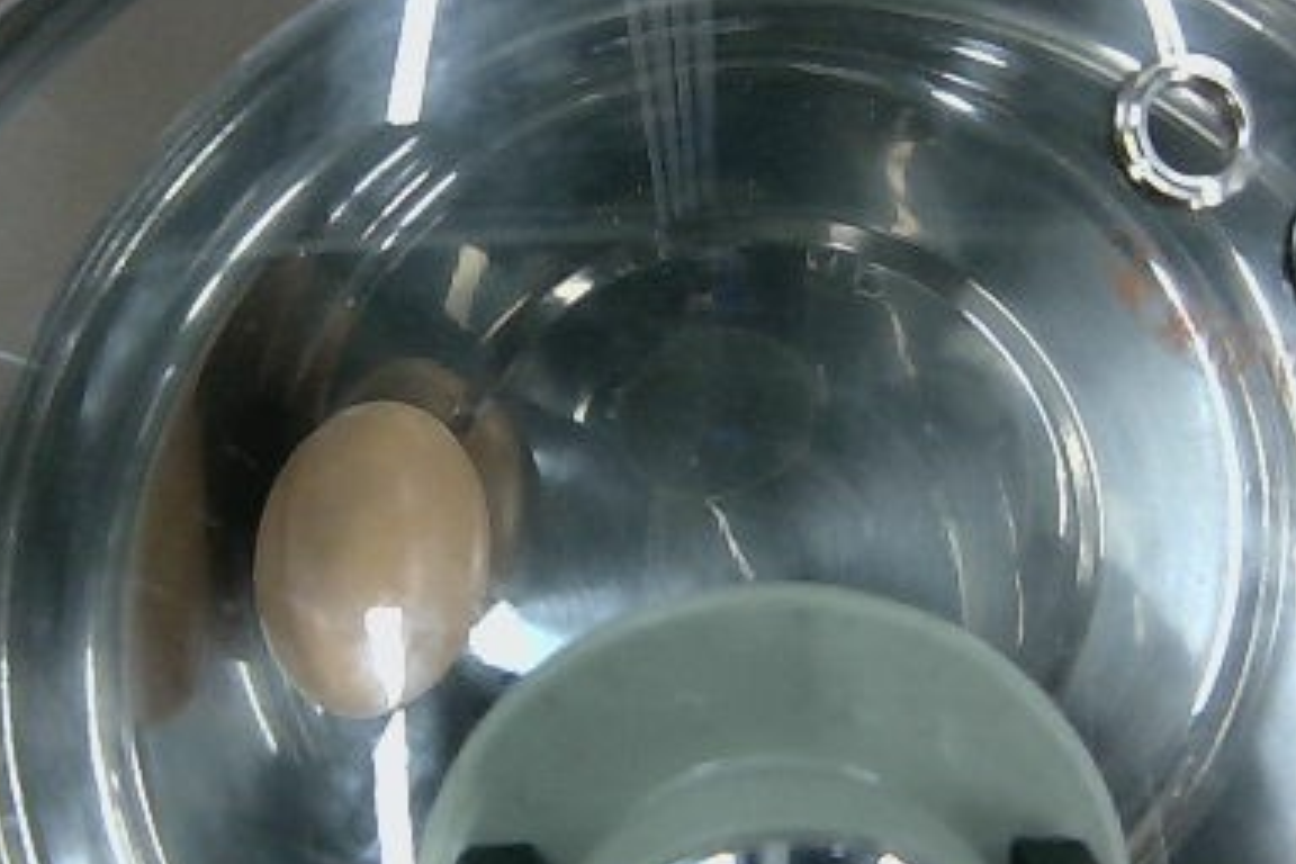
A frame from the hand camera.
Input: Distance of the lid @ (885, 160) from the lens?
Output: 255 mm
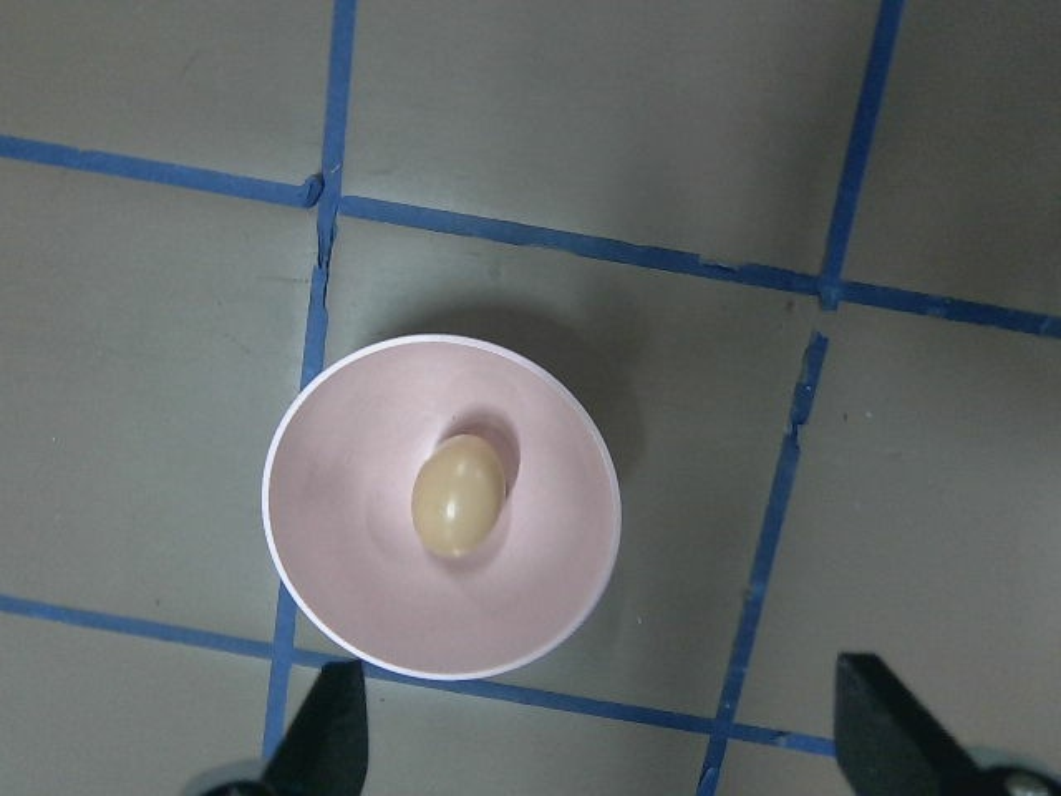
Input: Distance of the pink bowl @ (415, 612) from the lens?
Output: 360 mm
